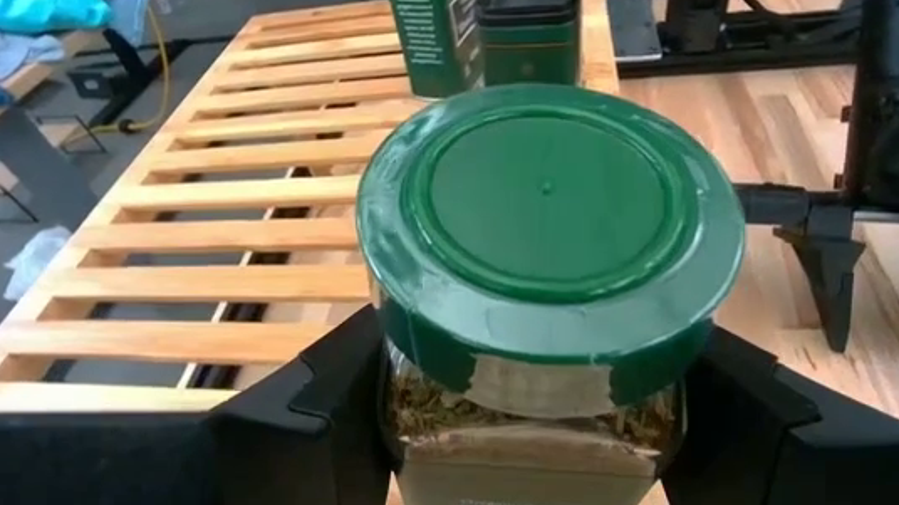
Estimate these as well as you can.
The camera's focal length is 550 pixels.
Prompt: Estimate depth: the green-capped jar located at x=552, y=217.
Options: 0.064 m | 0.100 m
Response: 0.064 m

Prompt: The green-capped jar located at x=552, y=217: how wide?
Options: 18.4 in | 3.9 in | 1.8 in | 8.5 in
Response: 1.8 in

